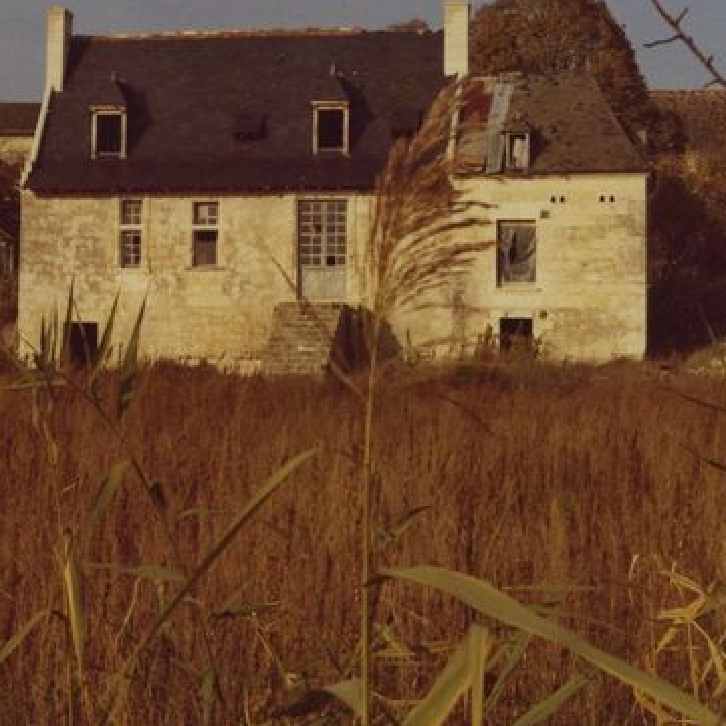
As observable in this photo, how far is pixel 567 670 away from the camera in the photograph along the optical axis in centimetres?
332

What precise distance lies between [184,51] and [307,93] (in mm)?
3723

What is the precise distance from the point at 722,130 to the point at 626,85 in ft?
9.17

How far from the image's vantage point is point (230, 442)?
6.99m

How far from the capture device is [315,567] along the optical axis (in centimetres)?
371

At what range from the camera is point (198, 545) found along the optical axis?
14.6ft

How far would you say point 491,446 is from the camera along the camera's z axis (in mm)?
7097

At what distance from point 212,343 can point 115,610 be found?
2519 cm

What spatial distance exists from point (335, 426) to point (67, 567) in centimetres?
628

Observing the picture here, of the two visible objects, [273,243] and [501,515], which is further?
[273,243]

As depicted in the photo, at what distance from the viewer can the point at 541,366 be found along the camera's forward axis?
70.8 ft

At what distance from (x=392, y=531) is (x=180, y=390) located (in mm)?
8734

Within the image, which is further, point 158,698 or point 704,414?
point 704,414

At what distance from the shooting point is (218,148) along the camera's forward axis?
29150 mm

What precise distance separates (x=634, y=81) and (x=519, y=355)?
50.8 feet

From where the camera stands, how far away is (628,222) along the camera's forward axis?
86.9 ft

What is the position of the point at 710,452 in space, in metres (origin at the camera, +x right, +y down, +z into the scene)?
(1.89, 0.48, 7.27)

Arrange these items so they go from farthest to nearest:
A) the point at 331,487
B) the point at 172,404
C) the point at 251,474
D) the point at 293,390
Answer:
the point at 293,390 → the point at 172,404 → the point at 251,474 → the point at 331,487

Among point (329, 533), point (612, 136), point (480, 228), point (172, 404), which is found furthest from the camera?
point (612, 136)

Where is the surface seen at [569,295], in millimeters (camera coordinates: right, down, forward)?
(4215, -1396, 26807)

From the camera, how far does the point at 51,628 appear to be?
3.05 m

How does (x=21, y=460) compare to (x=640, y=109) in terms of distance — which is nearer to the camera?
(x=21, y=460)

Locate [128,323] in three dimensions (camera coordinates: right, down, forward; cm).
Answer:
(-483, -81, 2670)
